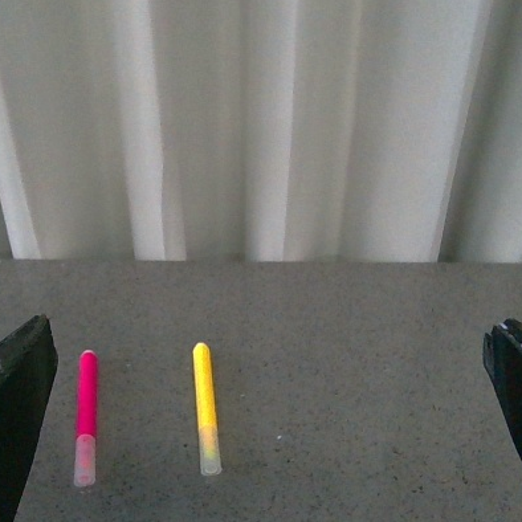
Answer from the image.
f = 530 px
- Align with the pink pen located at (88,380): left or right?
- From the hand's current position, the pink pen located at (88,380) is to the left.
- vertical distance from gripper axis to the pink pen located at (88,380) (gripper frame) (centimetres)?
- The TCP, moving up or down in the tool frame to center on the pink pen located at (88,380), needs to go 28.6cm down.
- How far forward until the jaws are level with the pink pen located at (88,380) (centimetres)?
- Only counting the approach direction, the pink pen located at (88,380) is forward of the fingertip plane by 25.0cm.
